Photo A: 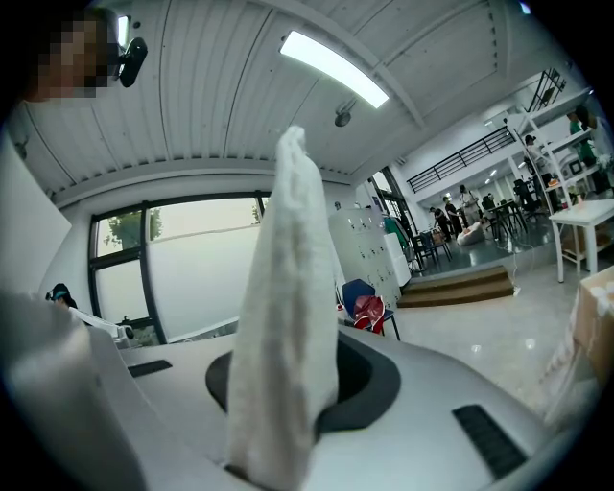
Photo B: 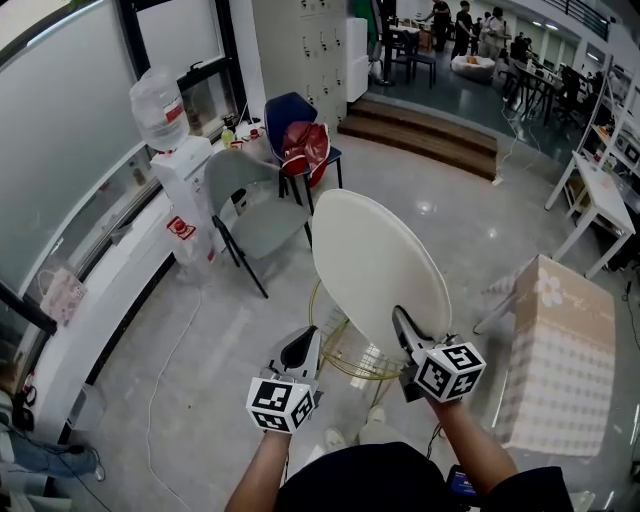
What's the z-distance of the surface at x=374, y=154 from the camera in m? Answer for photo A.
2.50
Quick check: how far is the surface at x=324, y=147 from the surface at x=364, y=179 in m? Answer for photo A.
1.31
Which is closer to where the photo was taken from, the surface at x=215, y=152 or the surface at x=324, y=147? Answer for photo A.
surface at x=215, y=152
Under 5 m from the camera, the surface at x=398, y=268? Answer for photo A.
Yes
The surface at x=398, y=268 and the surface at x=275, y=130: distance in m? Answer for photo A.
2.90
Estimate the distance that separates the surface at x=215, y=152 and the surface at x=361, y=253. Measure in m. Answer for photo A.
2.39
